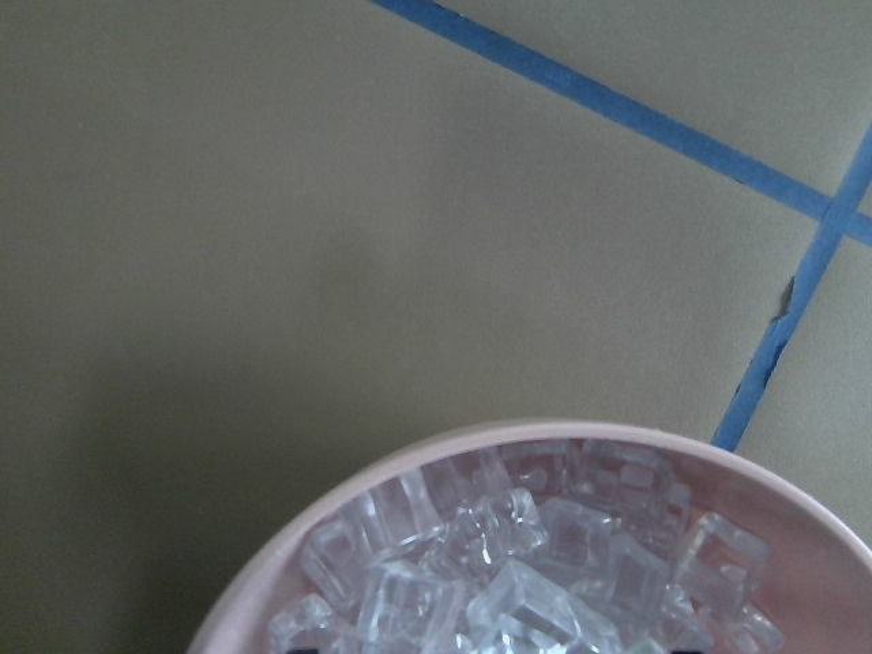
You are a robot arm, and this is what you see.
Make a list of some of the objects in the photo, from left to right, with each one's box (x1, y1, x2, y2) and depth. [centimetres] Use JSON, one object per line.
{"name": "pink bowl", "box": [188, 421, 872, 654], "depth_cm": 18.3}
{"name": "clear plastic cube", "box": [300, 518, 372, 613], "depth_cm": 19.4}
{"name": "clear plastic cube", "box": [341, 469, 443, 553], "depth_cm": 18.9}
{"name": "clear plastic cube", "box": [357, 561, 465, 653], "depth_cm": 19.0}
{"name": "clear plastic cube", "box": [422, 488, 548, 583], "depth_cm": 19.3}
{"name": "clear plastic cube", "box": [466, 560, 620, 654], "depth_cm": 18.9}
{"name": "clear plastic cube", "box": [499, 439, 568, 499], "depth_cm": 20.6}
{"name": "clear plastic cube", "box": [530, 497, 613, 587], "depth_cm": 19.7}
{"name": "clear plastic cube", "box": [570, 440, 674, 520], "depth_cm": 20.0}
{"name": "clear plastic cube", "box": [653, 585, 714, 653], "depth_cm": 20.1}
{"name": "clear plastic cube", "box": [674, 512, 770, 616], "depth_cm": 20.3}

